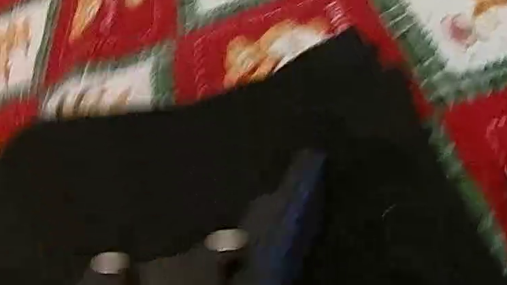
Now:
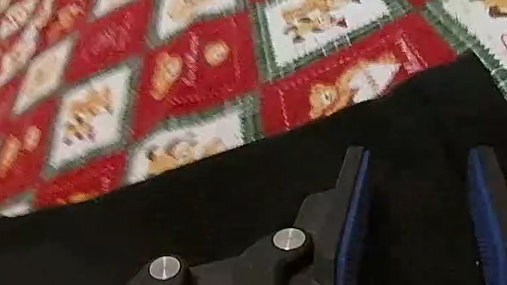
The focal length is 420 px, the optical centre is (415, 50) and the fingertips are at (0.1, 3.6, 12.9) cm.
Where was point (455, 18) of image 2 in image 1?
out of view
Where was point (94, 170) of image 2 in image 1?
[8, 117]
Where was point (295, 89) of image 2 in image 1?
[211, 42]
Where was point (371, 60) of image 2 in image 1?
[299, 23]
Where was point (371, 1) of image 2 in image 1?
out of view
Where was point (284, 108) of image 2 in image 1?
[197, 63]
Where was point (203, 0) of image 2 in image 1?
out of view
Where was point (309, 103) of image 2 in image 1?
[224, 62]
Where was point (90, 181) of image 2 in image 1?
[4, 129]
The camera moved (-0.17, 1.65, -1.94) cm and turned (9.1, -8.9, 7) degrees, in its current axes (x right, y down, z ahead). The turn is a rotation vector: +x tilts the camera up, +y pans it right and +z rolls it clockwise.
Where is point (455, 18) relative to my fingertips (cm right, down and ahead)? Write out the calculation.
Match in image 1: out of view, so can't triangulate
Depth ≈ 19.9 cm
Right of the camera = (x - centre x) * depth / focal length = (455 - 415) * 19.9 / 420 = 1.9 cm
Down from the camera = (y - centre y) * depth / focal length = (18 - 50) * 19.9 / 420 = -1.5 cm
Offset = (right, down, depth) - fingertips = (1.9, -1.5, 19.9) - (0.1, 3.6, 12.9) = (1.8, -5.1, 7.0) cm
Is that point where the fingertips would close? no
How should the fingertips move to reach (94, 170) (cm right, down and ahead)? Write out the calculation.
Match in image 1: (8, 117)
Lens distortion: too large to triangulate
Depth ≈ 19.0 cm
Right of the camera ≈ -19.4 cm
Down from the camera ≈ 7.2 cm
Offset = (right, down, depth) - fingertips = (-19.4, 7.2, 19.0) - (0.1, 3.6, 12.9) = (-19.5, 3.6, 6.1) cm
Is that point where the fingertips would close? no
